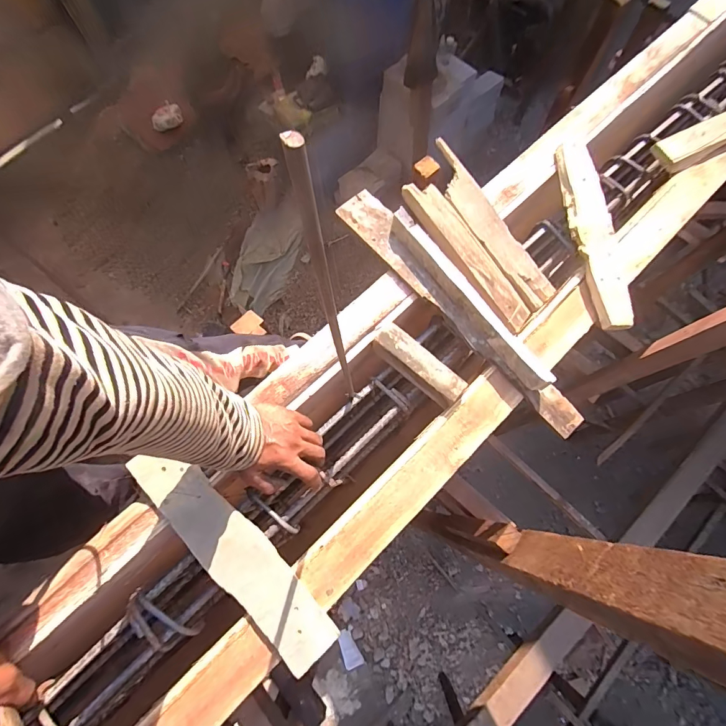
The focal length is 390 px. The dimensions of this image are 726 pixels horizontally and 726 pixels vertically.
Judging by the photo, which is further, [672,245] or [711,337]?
[672,245]

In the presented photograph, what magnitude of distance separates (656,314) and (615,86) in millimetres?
1127

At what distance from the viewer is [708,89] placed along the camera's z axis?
795mm

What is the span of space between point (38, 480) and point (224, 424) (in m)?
0.300

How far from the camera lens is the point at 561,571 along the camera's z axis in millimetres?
453

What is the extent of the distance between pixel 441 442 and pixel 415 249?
0.974 ft

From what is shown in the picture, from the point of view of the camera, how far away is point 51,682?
0.505 meters

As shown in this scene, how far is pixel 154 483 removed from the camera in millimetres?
515

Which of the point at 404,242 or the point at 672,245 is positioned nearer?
the point at 404,242

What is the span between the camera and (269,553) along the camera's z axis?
1.612 ft

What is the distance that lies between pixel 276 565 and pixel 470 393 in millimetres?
350

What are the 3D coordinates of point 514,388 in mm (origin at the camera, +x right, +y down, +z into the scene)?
(224, 38, 573)

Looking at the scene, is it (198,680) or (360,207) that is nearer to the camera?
(198,680)

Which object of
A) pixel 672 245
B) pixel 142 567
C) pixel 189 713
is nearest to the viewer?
pixel 189 713

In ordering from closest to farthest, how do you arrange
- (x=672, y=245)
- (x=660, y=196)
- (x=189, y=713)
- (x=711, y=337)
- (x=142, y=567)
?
(x=189, y=713) → (x=142, y=567) → (x=660, y=196) → (x=711, y=337) → (x=672, y=245)

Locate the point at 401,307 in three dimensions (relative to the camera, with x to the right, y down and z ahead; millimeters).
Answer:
(61, -87, 608)

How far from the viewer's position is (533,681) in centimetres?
145.1

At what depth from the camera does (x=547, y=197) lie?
68.5 centimetres

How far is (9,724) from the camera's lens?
42.8 cm

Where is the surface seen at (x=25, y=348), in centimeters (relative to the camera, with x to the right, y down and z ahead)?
(-15.9, -0.7, 18.2)

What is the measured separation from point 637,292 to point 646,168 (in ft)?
3.469

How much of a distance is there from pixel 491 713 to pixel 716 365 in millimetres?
2015

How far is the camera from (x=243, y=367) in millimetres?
756
